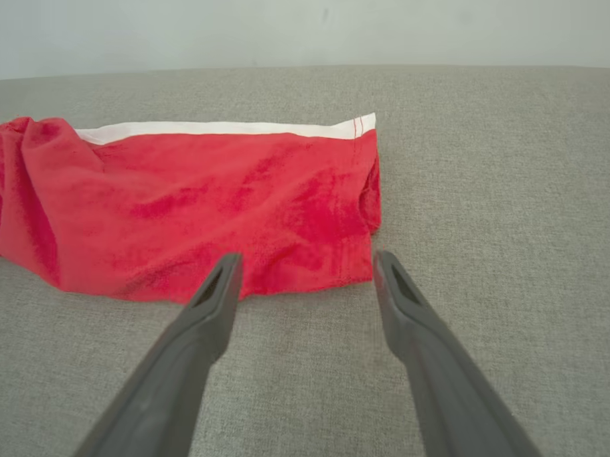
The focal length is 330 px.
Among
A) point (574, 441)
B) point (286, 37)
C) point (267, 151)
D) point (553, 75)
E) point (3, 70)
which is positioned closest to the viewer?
point (574, 441)

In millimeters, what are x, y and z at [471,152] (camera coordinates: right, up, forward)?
(125, 57, 241)

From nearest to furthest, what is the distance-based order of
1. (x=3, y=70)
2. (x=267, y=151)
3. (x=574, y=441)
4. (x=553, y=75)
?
(x=574, y=441), (x=267, y=151), (x=553, y=75), (x=3, y=70)

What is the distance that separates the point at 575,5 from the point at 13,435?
66.2 centimetres

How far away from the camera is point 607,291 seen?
173mm

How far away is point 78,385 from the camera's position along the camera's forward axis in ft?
0.598

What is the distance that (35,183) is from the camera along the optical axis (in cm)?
19.9

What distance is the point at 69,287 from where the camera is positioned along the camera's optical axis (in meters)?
0.187

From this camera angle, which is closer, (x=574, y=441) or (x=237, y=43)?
(x=574, y=441)

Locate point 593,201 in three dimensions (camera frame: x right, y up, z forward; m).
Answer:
(0.192, 0.018, 0.208)

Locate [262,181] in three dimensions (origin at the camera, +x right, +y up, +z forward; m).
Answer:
(-0.027, 0.030, 0.211)

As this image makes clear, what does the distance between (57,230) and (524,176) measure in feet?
0.976

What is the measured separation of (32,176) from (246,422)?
0.192 m

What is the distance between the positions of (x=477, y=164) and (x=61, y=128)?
0.995 feet

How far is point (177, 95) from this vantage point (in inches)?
13.33

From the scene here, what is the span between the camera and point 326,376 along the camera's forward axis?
168mm

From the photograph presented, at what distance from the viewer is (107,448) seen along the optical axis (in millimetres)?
54

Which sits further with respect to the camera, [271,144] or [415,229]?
[271,144]

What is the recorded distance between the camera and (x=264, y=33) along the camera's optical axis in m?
0.477

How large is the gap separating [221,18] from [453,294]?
0.490m

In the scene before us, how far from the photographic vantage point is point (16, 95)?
39.3 centimetres

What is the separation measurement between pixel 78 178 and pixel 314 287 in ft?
0.520

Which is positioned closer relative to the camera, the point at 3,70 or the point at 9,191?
the point at 9,191
